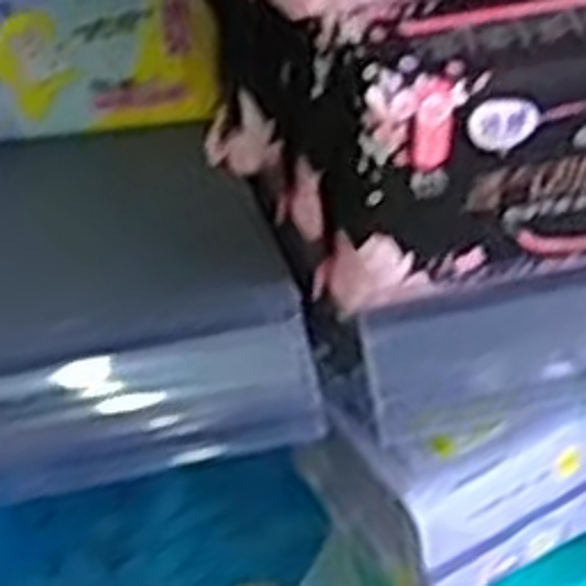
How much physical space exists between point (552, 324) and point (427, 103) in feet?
0.493

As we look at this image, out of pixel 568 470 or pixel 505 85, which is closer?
pixel 505 85

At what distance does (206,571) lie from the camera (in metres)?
0.880

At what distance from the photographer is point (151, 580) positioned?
869mm

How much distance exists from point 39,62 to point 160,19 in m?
0.048

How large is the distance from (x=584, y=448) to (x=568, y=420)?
0.019 meters

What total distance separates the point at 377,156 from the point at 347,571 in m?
0.288

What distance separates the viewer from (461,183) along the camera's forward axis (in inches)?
18.27

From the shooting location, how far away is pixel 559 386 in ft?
1.933

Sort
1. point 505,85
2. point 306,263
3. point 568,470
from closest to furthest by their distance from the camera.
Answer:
point 505,85
point 306,263
point 568,470

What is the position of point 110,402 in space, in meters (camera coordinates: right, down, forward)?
(-0.060, 0.036, 0.475)

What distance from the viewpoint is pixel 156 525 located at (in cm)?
83.5

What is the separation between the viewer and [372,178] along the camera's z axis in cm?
45.5

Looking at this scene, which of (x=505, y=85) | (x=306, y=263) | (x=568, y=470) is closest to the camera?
(x=505, y=85)

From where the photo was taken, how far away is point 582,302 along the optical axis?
55.2cm

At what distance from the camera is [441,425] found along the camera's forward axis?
585 millimetres

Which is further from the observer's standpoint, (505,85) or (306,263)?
(306,263)

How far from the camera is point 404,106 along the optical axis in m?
0.439

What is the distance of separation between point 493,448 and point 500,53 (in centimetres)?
19.6

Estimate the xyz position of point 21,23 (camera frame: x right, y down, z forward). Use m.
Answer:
(-0.099, -0.098, 0.534)

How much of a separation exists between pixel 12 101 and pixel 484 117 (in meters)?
0.197

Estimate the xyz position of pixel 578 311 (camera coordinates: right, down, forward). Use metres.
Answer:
(0.110, 0.007, 0.556)
